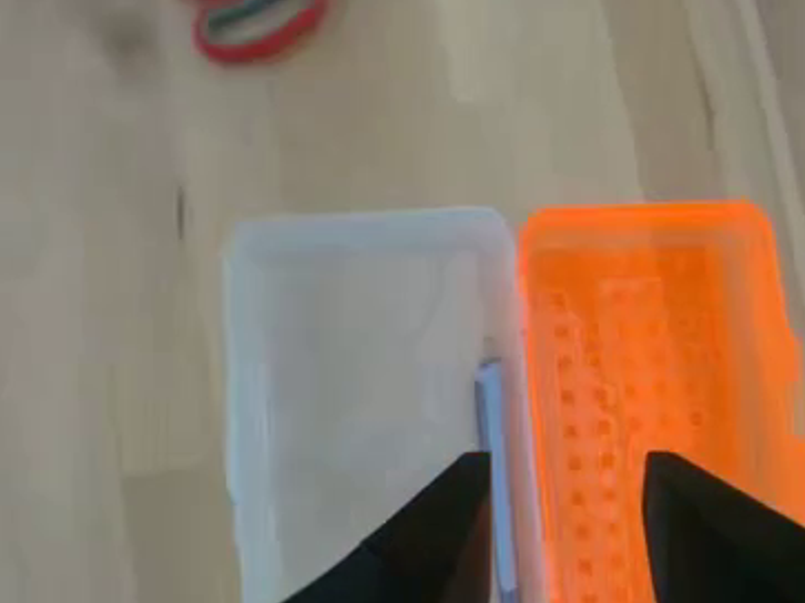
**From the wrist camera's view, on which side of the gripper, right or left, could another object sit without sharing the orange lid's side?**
left

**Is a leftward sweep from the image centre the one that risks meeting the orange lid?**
no

